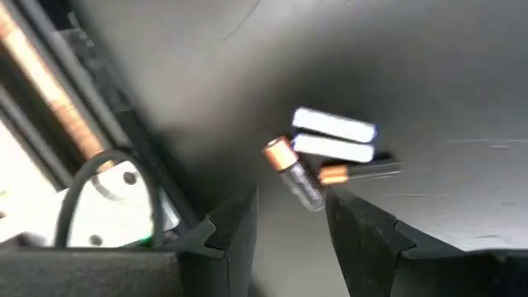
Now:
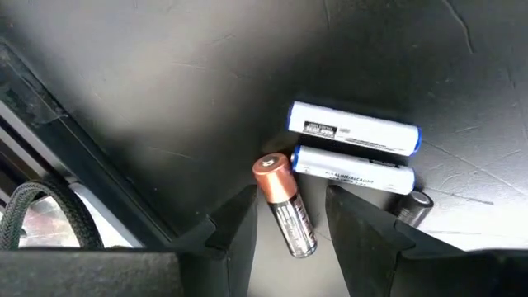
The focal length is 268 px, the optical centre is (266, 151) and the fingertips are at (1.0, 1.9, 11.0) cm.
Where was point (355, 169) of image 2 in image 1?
[334, 148]
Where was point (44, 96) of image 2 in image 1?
[118, 93]
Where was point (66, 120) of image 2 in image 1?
[131, 113]
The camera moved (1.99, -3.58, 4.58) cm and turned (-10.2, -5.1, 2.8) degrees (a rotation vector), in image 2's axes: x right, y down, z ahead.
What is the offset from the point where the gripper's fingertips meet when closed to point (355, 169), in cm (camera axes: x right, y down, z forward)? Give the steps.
In image 1: (334, 148)
Lens distortion: small
With the camera's turn undone = (334, 148) rotated by (10.2, 5.1, -2.8) degrees = (360, 95)
Disparity in y = 95 - 169 = -74 px
Pixels from centre = 95 - 151 = -56 px
Depth = (focal length * move down - pixels from centre * move ahead) / disparity = (268 * (-3.58) - (-56) * 4.58) / (-74) = (-959.44 - (-256.48)) / (-74) = -702.96 / (-74) = 9.5 cm
Right of the camera = (x - centre x) * depth / focal length = (355 - 266) * 9.5 / 268 = 3.2 cm
Down from the camera = (y - centre y) * depth / focal length = (169 - 151) * 9.5 / 268 = 0.6 cm
From the fingertips = (right, down, depth) - fingertips = (3.2, 0.6, 9.5) - (1.0, 1.9, 11.0) = (2.2, -1.3, -1.5) cm
Between the fingers? maybe
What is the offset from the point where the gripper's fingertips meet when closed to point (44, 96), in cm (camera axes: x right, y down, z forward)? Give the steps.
In image 1: (118, 93)
Lens distortion: small
With the camera's turn undone = (118, 93) rotated by (10.2, 5.1, -2.8) degrees = (137, 51)
Disparity in x = 137 - 44 = 93 px
Pixels from centre = 137 - 266 = -129 px
Depth = (focal length * move right - pixels from centre * move ahead) / disparity = (268 * 1.99 - (-129) * 4.58) / 93 = (533.32 - (-590.82)) / 93 = 1124.14 / 93 = 12.1 cm
Right of the camera ~ -10.2 cm
Down from the camera ~ -2.5 cm
From the fingertips = (right, down, depth) - fingertips = (-10.2, -2.5, 12.1) - (1.0, 1.9, 11.0) = (-11.2, -4.4, 1.1) cm
Between the fingers? no
